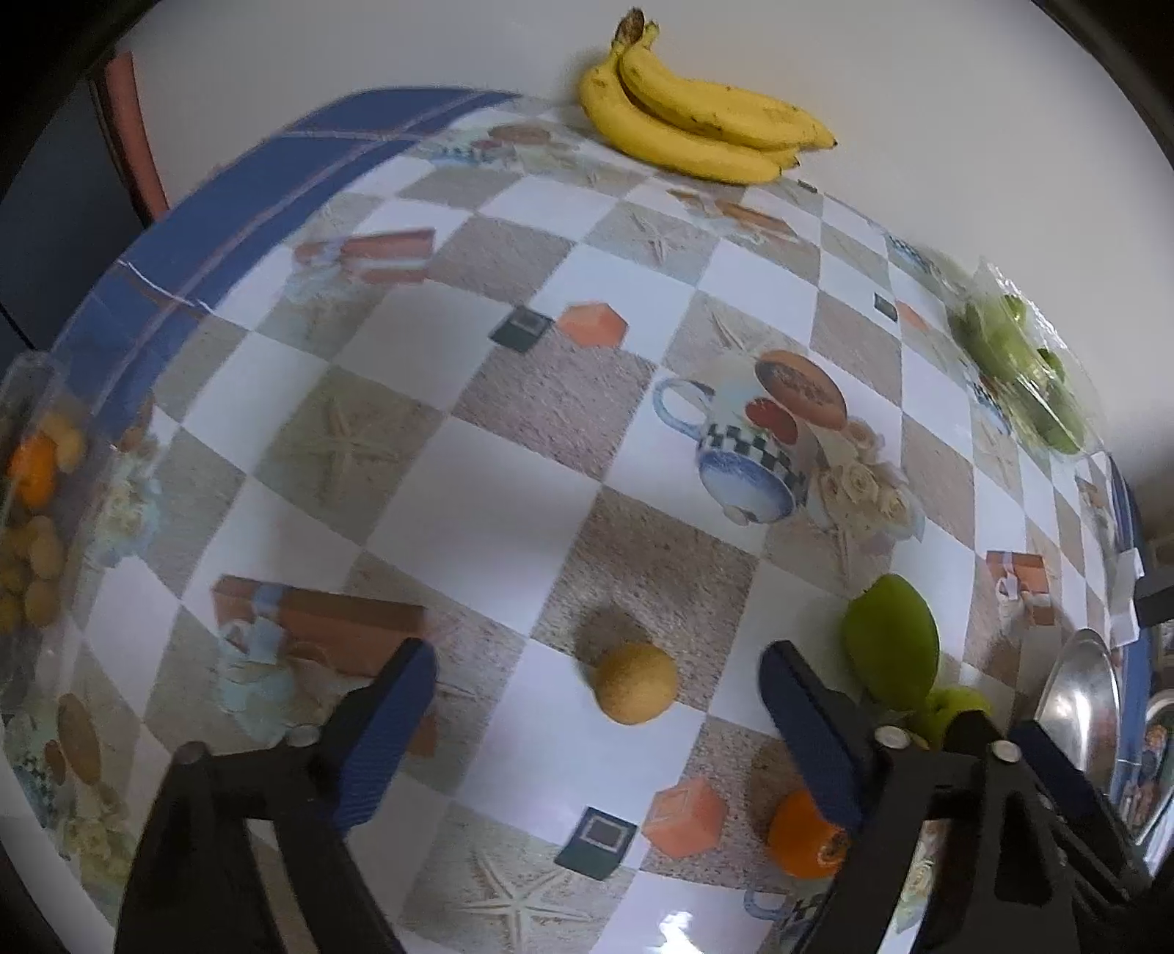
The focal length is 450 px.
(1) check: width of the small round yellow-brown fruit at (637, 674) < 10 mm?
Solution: no
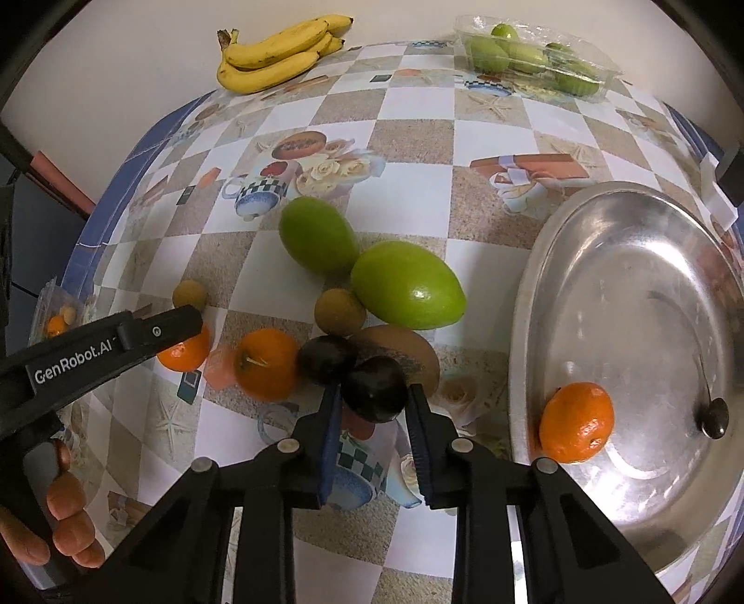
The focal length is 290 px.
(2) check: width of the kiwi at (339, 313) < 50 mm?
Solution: yes
